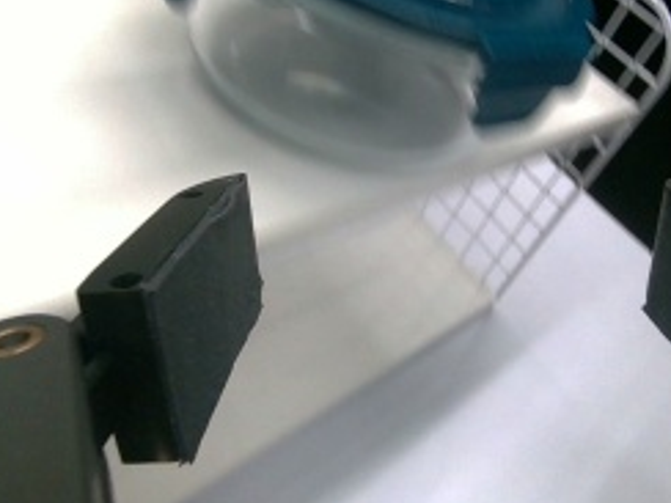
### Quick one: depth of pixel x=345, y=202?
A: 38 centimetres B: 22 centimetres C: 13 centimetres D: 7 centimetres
B

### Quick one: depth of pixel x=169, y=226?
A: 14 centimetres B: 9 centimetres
B

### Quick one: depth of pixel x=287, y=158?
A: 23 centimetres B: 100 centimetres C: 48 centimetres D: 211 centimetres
A

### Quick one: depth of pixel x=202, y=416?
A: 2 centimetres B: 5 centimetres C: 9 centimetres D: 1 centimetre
C

